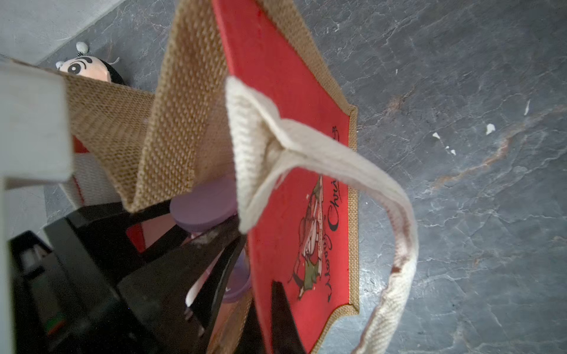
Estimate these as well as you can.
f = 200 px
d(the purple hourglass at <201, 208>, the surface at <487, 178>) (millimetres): 295
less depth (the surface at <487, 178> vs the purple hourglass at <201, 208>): purple hourglass at <201, 208>
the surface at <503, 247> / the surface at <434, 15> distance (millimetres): 255
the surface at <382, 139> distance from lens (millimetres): 252
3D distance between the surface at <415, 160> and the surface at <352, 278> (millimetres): 159
